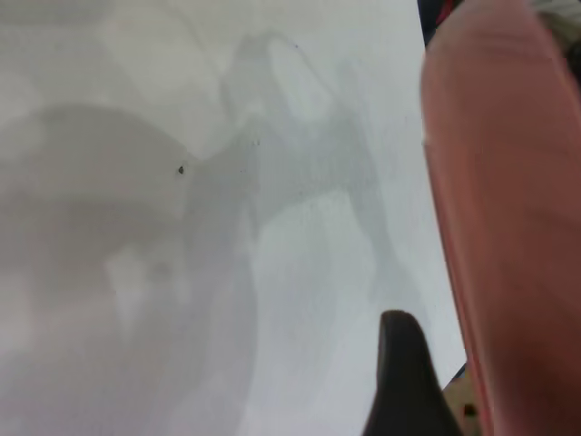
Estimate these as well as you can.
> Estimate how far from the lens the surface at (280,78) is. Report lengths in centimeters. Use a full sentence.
Looking through the camera, the surface at (280,78) is about 42.4 cm away.
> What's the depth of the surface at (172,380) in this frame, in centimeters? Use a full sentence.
The estimated depth of the surface at (172,380) from the camera is 29.4 cm.
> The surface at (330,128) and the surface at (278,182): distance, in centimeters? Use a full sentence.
A straight line from the surface at (330,128) to the surface at (278,182) would be 10.4 cm long.
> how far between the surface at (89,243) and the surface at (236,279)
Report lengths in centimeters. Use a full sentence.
As the crow flies, the surface at (89,243) to the surface at (236,279) is 10.6 cm.
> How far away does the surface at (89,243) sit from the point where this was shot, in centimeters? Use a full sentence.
The range from the camera to the surface at (89,243) is 26.4 cm.
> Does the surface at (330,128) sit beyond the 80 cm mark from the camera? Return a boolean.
False
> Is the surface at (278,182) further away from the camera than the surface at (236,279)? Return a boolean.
True
